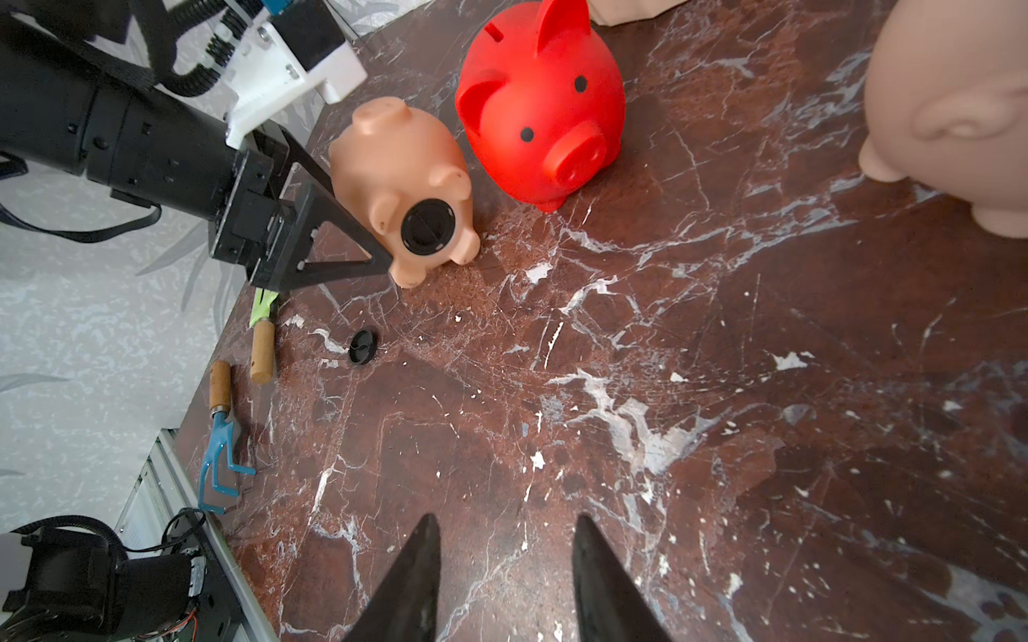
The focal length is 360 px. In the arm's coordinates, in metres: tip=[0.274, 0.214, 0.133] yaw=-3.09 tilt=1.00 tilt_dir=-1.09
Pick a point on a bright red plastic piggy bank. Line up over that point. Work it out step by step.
Bright red plastic piggy bank: pixel (542, 105)
Where the gripper would land: (634, 510)
Error right in the picture ~ 0.000 m
Error up in the picture ~ 0.190 m
Picture right, in the arm's axes = (cos(yaw), sin(yaw)) = (cos(-3.09), sin(-3.09)) = (-0.999, -0.052)
Picture up, in the arm's axes = (-sin(yaw), cos(yaw)) = (0.052, -0.999)
Move = error right * picture right + error up * picture up = 0.000 * (-0.999, -0.052) + 0.190 * (0.052, -0.999) = (0.010, -0.190) m
New position = tip + move = (0.274, 0.214) + (0.010, -0.190) = (0.284, 0.024) m
Distance to move = sqrt(0.010**2 + (-0.190)**2) = 0.190 m
Lined up already (within 0.02 m)? 0.190 >= 0.02, so no
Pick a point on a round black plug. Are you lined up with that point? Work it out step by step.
Round black plug: pixel (426, 226)
Where the gripper would land: (634, 510)
Error right in the picture ~ -0.118 m
Error up in the picture ~ 0.184 m
Picture right, in the arm's axes = (cos(yaw), sin(yaw)) = (cos(-3.09), sin(-3.09)) = (-0.999, -0.052)
Picture up, in the arm's axes = (-sin(yaw), cos(yaw)) = (0.052, -0.999)
Move = error right * picture right + error up * picture up = -0.118 * (-0.999, -0.052) + 0.184 * (0.052, -0.999) = (0.127, -0.178) m
New position = tip + move = (0.274, 0.214) + (0.127, -0.178) = (0.401, 0.036) m
Distance to move = sqrt(0.127**2 + (-0.178)**2) = 0.219 m
Lined up (within 0.02 m)? 0.219 >= 0.02, so no
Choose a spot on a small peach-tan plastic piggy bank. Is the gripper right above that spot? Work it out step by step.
Small peach-tan plastic piggy bank: pixel (400, 167)
Where the gripper would land: (634, 510)
Error right in the picture ~ -0.109 m
Error up in the picture ~ 0.203 m
Picture right, in the arm's axes = (cos(yaw), sin(yaw)) = (cos(-3.09), sin(-3.09)) = (-0.999, -0.052)
Picture up, in the arm's axes = (-sin(yaw), cos(yaw)) = (0.052, -0.999)
Move = error right * picture right + error up * picture up = -0.109 * (-0.999, -0.052) + 0.203 * (0.052, -0.999) = (0.119, -0.197) m
New position = tip + move = (0.274, 0.214) + (0.119, -0.197) = (0.393, 0.017) m
Distance to move = sqrt(0.119**2 + (-0.197)**2) = 0.230 m
Lined up (within 0.02 m)? 0.230 >= 0.02, so no
